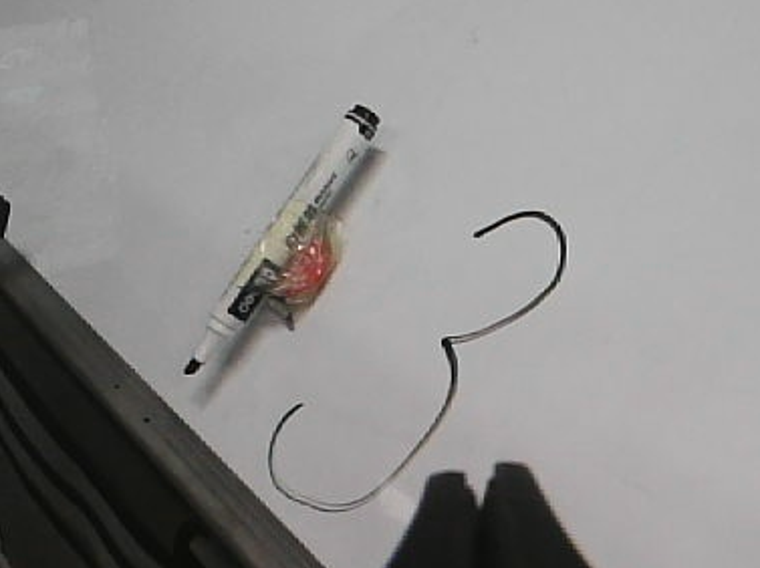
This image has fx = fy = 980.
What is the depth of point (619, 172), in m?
0.373
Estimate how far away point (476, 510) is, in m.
0.101
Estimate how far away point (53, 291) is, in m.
0.531
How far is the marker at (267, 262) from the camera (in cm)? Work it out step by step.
Physical size: about 13.7 cm
Edge pixels: (190, 373), (372, 113)
Size in the image = sqrt((372 - 190)^2 + (373 - 113)^2) = 317 px
Depth = focal length * physical size / size in the image = 980 * 13.7 / 317 = 42.4 cm
